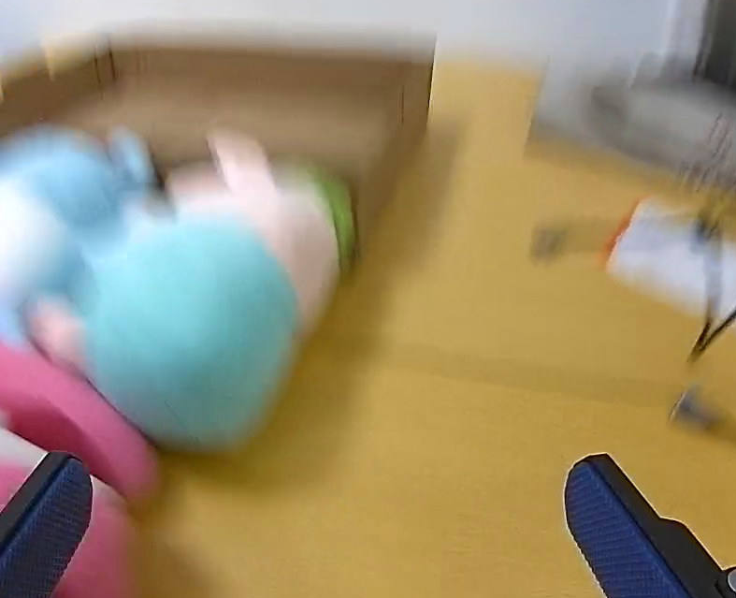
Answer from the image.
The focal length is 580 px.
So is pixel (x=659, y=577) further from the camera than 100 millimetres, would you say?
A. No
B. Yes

A

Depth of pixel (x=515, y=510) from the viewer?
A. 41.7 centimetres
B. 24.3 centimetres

B

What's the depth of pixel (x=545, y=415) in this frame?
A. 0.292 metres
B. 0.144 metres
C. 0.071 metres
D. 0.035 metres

A

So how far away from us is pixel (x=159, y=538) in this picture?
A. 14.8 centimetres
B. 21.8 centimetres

B

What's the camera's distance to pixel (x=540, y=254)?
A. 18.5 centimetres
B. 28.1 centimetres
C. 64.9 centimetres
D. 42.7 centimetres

D

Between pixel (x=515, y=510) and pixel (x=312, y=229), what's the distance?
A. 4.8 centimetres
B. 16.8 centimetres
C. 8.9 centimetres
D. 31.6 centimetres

B

